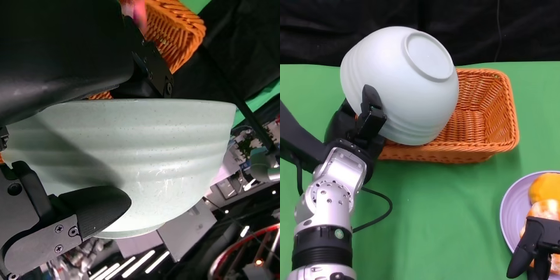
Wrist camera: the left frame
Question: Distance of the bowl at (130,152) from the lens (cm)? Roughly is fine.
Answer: 10 cm or so.

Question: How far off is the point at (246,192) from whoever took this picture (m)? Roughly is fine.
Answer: About 4.19 m.

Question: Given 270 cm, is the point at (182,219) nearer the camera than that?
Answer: Yes.

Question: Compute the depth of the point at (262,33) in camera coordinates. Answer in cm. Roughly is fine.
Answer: Approximately 60 cm.

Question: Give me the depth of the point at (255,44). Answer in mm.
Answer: Its depth is about 623 mm.

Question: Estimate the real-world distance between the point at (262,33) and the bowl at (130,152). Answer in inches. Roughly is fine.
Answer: Roughly 26 in in a straight line.

